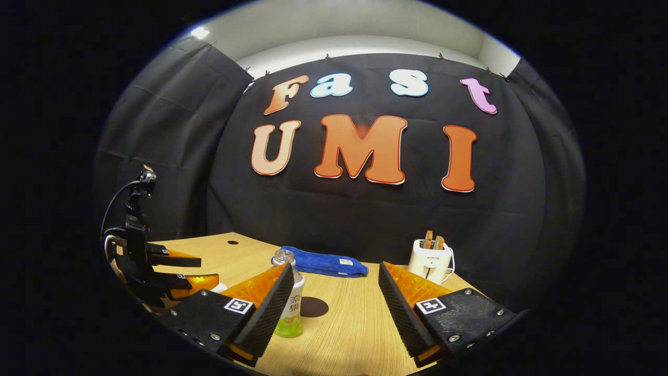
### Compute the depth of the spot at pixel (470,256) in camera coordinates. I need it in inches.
17.4 inches

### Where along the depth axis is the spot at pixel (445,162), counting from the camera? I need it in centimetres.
50.2 centimetres

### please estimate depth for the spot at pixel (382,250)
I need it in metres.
0.574 metres

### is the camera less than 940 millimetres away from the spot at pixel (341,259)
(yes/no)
yes

